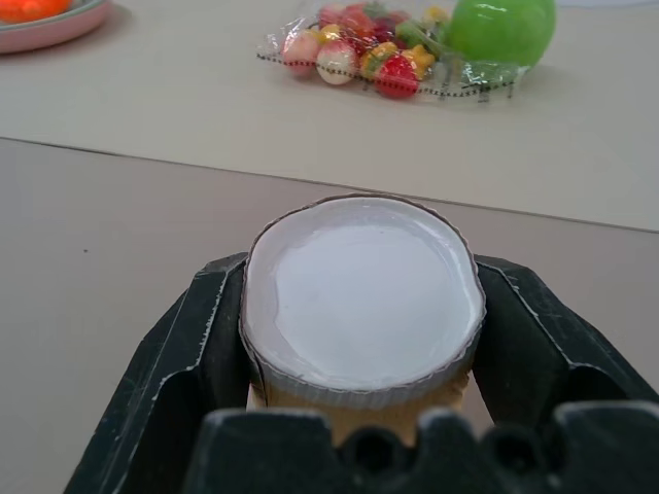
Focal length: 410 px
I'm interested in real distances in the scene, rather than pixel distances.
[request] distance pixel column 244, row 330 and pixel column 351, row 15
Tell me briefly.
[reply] Roughly 33.4 cm.
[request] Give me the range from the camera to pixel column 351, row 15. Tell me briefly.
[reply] About 33.4 cm.
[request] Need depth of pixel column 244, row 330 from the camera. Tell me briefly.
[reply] Approximately 7.4 cm.
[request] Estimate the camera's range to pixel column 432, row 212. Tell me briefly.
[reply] It's 9.4 cm away.
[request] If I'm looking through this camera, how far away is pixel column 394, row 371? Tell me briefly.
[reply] 6.8 cm or so.
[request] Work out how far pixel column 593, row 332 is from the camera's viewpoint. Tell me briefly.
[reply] About 6.2 cm from the camera.
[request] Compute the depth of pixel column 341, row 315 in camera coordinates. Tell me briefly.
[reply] The depth is 7.8 cm.
